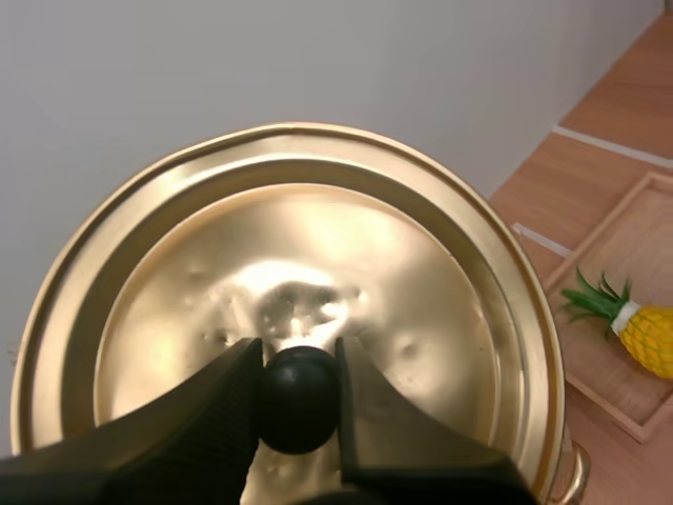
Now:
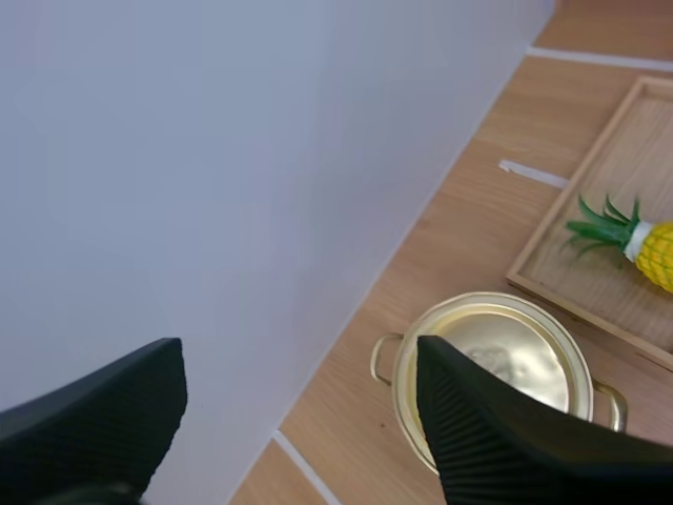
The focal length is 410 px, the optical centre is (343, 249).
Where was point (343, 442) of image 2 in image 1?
hidden
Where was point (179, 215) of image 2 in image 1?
hidden
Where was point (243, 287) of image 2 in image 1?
hidden
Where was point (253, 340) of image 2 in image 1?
hidden
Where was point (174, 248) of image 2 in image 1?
hidden
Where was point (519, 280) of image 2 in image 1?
hidden
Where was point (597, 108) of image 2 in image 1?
[608, 191]
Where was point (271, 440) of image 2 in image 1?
hidden
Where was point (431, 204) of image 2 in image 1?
hidden
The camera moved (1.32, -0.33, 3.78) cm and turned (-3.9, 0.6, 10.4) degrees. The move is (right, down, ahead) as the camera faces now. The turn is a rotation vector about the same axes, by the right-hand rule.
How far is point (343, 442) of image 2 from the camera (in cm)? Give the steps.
Same point in image 1: hidden, so can't triangulate
Depth by eye ≈ 48.6 cm
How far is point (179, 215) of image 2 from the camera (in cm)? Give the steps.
Same point in image 1: hidden, so can't triangulate
Depth by eye ≈ 31.2 cm
